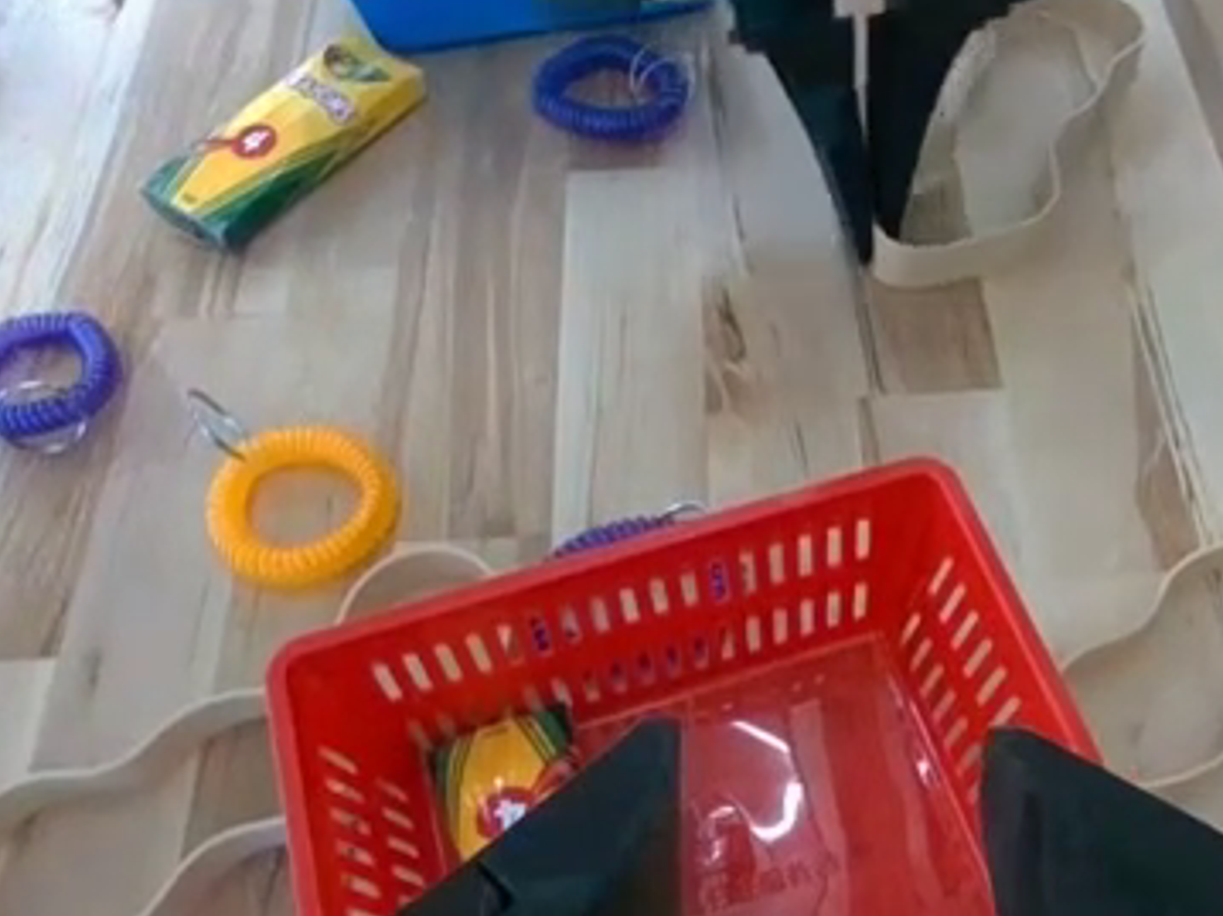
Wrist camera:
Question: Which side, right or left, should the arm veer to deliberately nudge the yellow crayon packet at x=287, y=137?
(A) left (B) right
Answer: (A)

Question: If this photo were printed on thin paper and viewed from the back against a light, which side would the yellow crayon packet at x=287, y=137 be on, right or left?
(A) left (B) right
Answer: (B)

